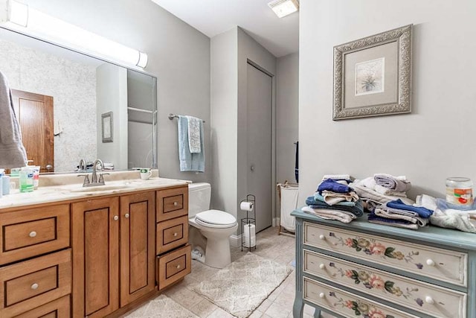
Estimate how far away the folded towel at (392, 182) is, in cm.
116.9
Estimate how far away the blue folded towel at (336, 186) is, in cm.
109.0
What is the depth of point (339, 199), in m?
1.051
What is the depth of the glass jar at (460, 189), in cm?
102.9
